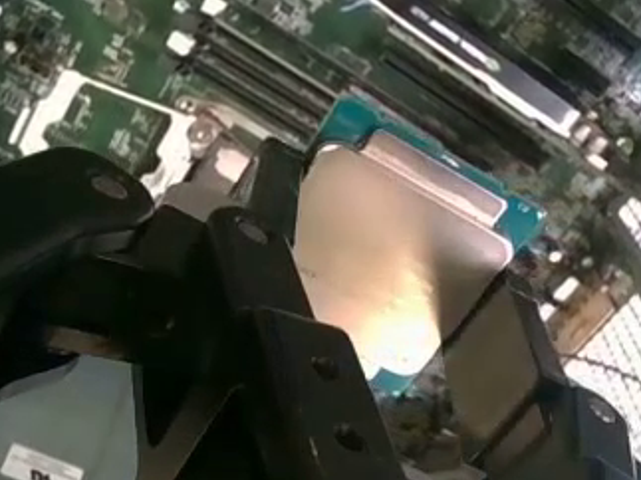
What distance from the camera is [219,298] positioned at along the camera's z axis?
9.7 centimetres

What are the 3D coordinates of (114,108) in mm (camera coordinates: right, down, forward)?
(-92, -59, 358)

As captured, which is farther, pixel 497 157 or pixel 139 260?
pixel 497 157

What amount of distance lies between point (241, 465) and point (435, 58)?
212 millimetres

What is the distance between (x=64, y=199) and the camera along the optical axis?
99 millimetres

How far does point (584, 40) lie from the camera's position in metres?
0.333

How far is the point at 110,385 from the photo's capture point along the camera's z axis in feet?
1.224

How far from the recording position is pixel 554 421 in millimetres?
115

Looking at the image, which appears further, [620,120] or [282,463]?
[620,120]

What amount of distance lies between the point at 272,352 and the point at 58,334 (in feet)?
0.104

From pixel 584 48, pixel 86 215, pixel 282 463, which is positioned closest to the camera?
pixel 282 463

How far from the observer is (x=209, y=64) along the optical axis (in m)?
0.344

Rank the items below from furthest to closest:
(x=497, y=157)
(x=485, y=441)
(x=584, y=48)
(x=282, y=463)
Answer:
1. (x=497, y=157)
2. (x=584, y=48)
3. (x=485, y=441)
4. (x=282, y=463)

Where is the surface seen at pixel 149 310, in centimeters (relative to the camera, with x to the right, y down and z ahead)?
(-2.2, 0.9, 10.5)

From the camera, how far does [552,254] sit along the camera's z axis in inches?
14.65

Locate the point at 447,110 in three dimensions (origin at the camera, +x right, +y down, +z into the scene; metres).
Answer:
(0.057, -0.057, 0.349)

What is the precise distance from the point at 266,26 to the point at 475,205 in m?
0.220

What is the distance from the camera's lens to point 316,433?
2.97 inches

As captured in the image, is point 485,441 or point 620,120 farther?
point 620,120

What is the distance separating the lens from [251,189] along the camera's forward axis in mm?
131

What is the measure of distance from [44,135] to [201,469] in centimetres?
28.1

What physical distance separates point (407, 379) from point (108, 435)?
227mm
